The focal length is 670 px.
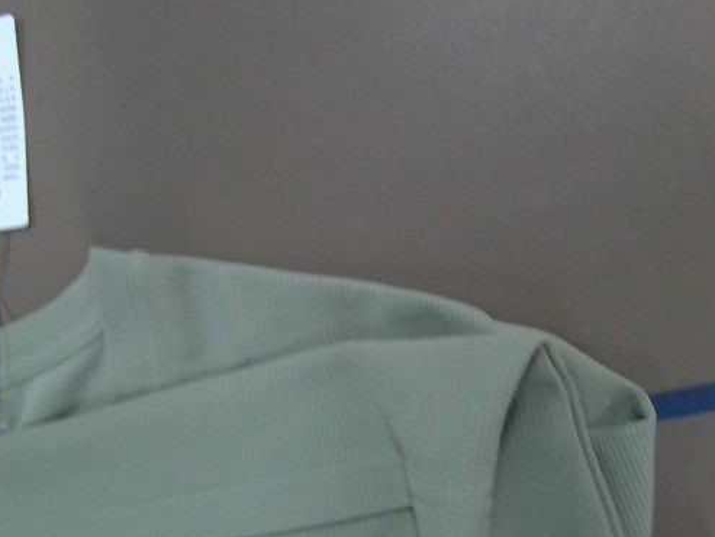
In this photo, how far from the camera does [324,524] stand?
0.26 metres

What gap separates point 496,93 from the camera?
0.840 ft

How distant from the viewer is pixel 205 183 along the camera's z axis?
281 mm

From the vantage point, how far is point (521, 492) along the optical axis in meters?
0.24

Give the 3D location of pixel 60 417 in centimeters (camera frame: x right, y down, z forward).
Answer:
(-13.1, 6.5, 29.3)

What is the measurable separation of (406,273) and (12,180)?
0.19 meters

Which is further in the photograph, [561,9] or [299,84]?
[299,84]

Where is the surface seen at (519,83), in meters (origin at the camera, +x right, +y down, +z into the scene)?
(0.061, -0.070, 0.254)

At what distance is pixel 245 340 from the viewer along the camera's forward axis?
274 mm

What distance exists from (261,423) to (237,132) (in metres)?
0.12

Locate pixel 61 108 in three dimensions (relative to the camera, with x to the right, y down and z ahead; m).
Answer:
(-0.134, -0.073, 0.298)

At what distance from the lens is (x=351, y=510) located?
0.26 m

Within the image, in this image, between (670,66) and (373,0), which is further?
(373,0)

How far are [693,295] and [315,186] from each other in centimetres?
14.5

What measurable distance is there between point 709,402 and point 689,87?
11.1 cm

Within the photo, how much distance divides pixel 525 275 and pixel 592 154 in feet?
0.17

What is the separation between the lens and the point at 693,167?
0.791 ft

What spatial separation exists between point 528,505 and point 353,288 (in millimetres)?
100

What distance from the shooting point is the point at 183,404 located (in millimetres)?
278

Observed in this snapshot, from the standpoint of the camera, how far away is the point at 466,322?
0.816 ft

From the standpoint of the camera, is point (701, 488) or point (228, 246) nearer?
point (701, 488)
